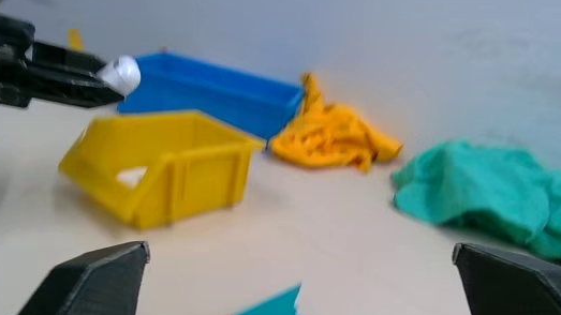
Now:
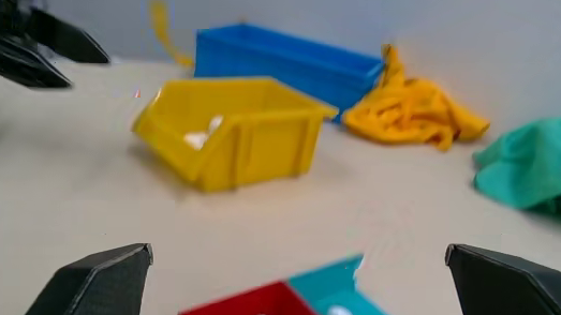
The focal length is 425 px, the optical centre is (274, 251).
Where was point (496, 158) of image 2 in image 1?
[411, 178]
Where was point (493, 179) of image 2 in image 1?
[410, 198]
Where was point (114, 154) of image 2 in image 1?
[41, 196]
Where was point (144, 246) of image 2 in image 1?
on the gripper
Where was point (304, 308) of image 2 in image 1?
out of view
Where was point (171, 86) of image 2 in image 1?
[98, 123]
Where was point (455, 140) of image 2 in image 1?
[373, 162]
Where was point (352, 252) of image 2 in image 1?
[291, 282]
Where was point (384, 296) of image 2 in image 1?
out of view
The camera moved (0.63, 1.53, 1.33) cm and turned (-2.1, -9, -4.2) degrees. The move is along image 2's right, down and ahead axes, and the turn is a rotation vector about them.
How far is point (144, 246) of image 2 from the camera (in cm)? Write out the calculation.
Same point in image 1: it moves with the camera, so can't triangulate
Depth ≈ 9.9 cm
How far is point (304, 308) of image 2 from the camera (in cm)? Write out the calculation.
Same point in image 1: out of view, so can't triangulate
Depth ≈ 26.2 cm
